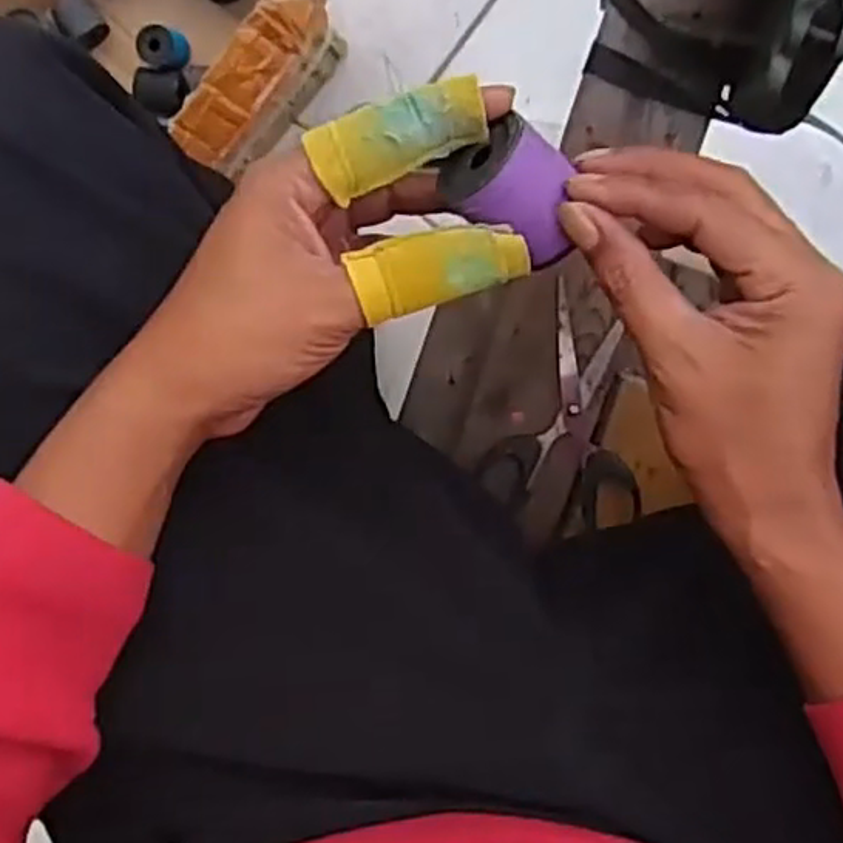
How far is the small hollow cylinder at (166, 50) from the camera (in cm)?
84.2
